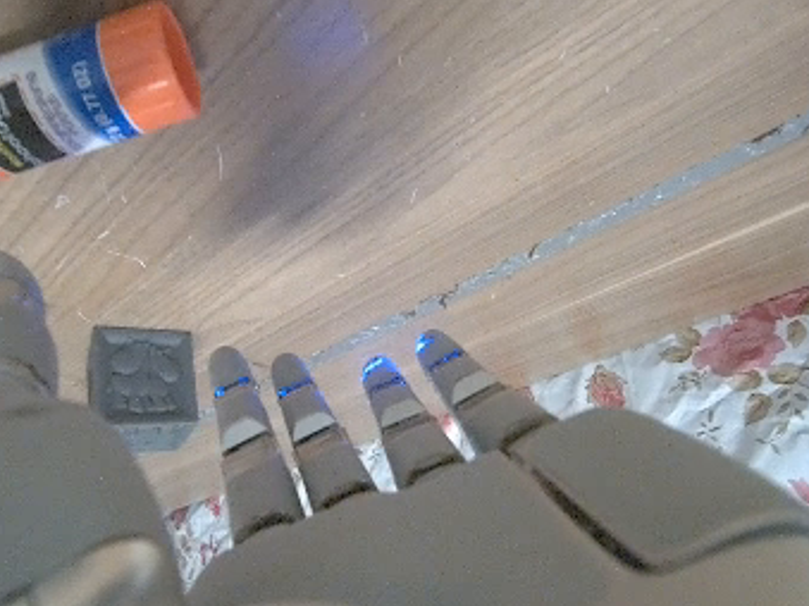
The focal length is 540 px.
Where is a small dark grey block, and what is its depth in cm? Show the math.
Position in the image: (146, 382)
Endpoints: (89, 391), (194, 391)
Span in the image = 194 - 89 = 105 px
True span ~ 5.4 cm
Distance from the camera = focal length * true span / span in the image = 540 * 5.4 / 105 = 27.8 cm
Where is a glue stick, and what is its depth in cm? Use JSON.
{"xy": [13, 108], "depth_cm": 13.9}
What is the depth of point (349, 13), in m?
0.16
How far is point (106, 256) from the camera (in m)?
0.24
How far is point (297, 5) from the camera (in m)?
0.15
